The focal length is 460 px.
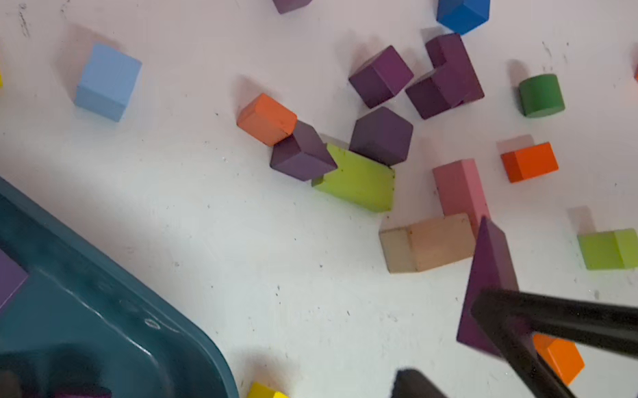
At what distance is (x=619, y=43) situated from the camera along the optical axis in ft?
1.987

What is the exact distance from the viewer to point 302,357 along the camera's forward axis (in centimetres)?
31.5

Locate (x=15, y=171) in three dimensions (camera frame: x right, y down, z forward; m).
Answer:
(-0.171, -0.013, 0.228)

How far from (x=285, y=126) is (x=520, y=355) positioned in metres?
0.163

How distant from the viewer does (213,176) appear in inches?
11.72

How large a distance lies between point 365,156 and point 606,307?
17.6 cm

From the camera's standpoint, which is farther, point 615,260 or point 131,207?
point 615,260

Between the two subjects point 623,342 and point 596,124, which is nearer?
point 623,342

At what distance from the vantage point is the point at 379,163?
0.363 m

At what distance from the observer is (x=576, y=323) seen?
8.62 inches

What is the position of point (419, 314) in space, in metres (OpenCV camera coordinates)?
(0.066, 0.076, 0.373)

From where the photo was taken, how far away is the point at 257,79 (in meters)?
0.329

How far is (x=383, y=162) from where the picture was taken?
363 mm

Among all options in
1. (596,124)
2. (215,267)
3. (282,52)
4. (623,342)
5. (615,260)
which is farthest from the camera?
(596,124)

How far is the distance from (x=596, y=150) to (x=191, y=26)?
42.6cm

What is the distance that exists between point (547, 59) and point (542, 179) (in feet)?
0.426

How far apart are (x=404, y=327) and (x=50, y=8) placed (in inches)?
12.52

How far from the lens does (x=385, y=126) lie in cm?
34.7

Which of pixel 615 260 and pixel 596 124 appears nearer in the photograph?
pixel 615 260

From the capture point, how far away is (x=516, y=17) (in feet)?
1.687

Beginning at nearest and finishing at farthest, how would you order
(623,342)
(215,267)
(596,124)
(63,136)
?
(623,342), (63,136), (215,267), (596,124)

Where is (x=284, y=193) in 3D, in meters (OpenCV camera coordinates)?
(-0.026, -0.005, 0.326)

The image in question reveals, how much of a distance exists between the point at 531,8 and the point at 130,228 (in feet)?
1.550
